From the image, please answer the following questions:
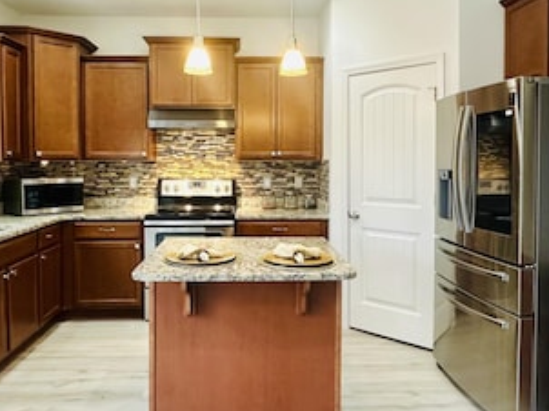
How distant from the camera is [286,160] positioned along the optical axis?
471 cm

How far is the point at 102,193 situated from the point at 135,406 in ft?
8.22

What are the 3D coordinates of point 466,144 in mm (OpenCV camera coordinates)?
(1076, -355, 2802)

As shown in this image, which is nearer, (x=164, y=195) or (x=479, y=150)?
(x=479, y=150)

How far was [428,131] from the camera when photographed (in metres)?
3.58

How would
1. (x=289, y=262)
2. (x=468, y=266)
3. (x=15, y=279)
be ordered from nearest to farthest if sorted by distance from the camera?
(x=289, y=262) → (x=468, y=266) → (x=15, y=279)

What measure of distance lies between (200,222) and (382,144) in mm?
1594

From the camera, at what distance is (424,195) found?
3.61 meters

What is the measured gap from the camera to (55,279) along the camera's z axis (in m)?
4.10

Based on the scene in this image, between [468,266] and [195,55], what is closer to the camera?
[195,55]

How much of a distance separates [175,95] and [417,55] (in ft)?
6.97

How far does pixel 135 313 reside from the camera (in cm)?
439

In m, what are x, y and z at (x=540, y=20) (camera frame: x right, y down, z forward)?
(1.55, -1.09, 2.86)

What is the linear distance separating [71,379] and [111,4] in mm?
3153

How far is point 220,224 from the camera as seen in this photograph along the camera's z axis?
13.5ft

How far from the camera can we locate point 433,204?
11.7 feet

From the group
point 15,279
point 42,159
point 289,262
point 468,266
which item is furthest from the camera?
point 42,159

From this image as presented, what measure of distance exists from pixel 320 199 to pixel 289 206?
0.35 metres

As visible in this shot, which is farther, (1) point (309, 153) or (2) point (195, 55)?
(1) point (309, 153)

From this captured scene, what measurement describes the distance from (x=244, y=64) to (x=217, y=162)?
3.23ft

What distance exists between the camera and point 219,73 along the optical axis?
4.42 meters

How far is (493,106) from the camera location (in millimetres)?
2586

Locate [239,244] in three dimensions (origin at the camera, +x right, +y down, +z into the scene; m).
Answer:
(-0.21, 0.21, 2.89)
